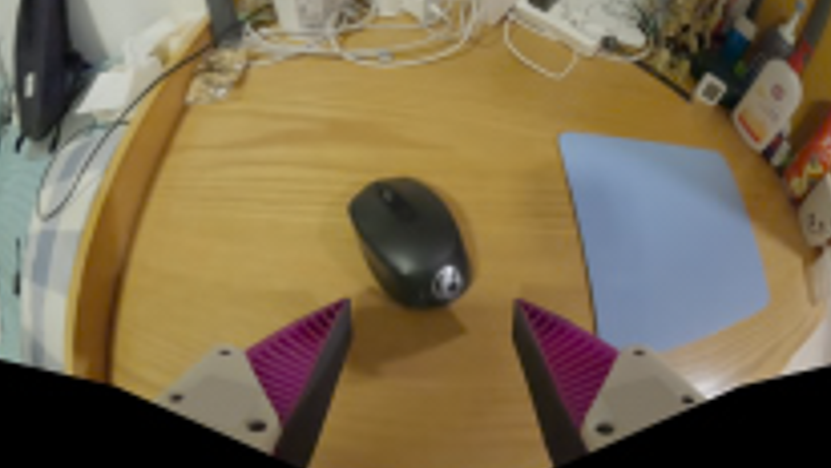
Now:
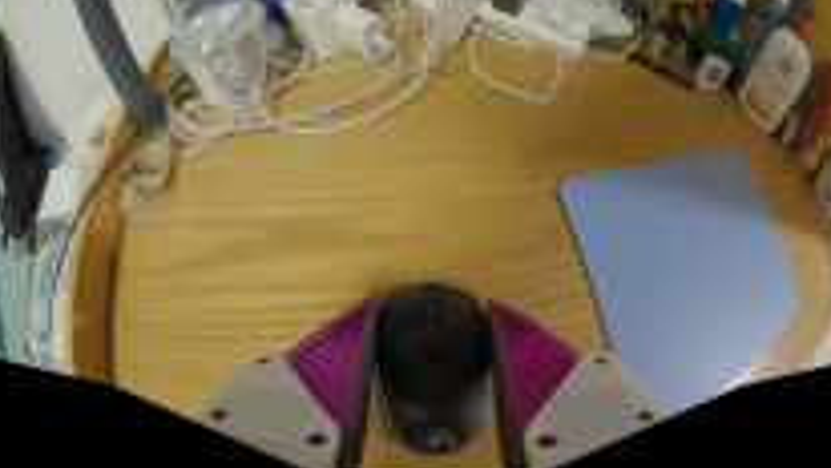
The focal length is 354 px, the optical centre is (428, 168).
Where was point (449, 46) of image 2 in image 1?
[488, 25]
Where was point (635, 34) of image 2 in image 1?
[645, 46]
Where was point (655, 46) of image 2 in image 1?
[661, 58]
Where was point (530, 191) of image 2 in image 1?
[535, 135]
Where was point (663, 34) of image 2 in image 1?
[670, 49]
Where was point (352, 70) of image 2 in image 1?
[407, 29]
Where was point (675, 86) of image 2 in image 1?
[674, 94]
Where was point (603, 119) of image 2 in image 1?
[603, 101]
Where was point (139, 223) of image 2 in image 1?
[202, 110]
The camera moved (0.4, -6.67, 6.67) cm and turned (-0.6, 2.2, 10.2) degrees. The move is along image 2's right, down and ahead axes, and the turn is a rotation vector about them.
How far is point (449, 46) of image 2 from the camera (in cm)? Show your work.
In image 1: (488, 25)
Lens distortion: too large to triangulate
Depth by eye ~ 35.3 cm
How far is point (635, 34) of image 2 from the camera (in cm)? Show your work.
In image 1: (645, 46)
Lens distortion: too large to triangulate
Depth by eye ~ 37.9 cm
